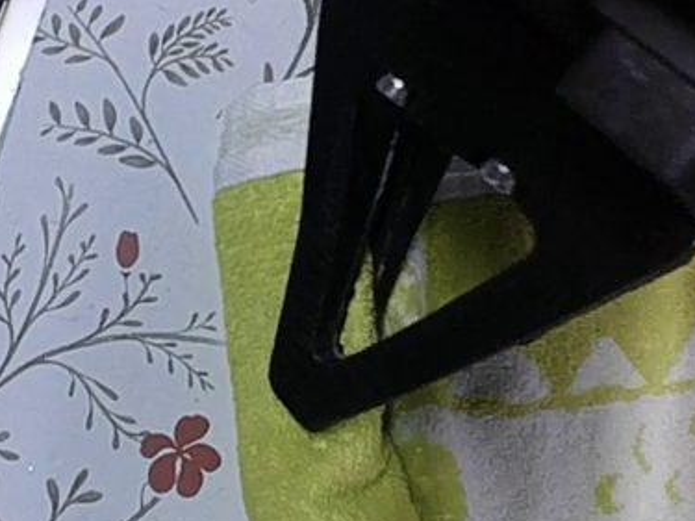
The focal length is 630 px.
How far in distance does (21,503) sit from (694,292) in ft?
0.60

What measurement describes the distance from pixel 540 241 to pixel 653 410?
0.10 m

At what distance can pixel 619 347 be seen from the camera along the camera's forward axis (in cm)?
15.0

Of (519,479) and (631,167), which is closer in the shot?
(631,167)

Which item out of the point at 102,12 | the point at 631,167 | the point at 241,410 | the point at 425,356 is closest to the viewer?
the point at 631,167

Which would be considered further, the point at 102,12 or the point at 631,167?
the point at 102,12

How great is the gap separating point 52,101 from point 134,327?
0.06 meters

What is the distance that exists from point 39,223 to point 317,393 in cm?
7.7

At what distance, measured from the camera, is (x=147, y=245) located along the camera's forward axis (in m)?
0.14

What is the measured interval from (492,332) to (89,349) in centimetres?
9.1

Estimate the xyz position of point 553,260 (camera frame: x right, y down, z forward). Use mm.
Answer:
(26, 0, 79)

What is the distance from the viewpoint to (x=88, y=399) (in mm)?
131

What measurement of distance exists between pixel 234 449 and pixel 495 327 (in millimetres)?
76

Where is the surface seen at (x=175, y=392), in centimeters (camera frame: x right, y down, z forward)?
(-3.9, 3.0, 13.6)

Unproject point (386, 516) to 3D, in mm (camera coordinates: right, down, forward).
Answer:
(8, 49, 114)

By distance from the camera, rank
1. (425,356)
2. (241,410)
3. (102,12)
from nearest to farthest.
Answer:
1. (425,356)
2. (241,410)
3. (102,12)

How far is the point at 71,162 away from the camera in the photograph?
0.458ft

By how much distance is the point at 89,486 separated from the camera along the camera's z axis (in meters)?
0.13

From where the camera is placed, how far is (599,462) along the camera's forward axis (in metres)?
0.14

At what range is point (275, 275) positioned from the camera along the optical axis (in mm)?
121

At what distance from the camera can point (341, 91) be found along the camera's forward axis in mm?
96

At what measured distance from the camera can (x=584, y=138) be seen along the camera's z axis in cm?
7.3

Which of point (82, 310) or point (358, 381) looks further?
point (82, 310)
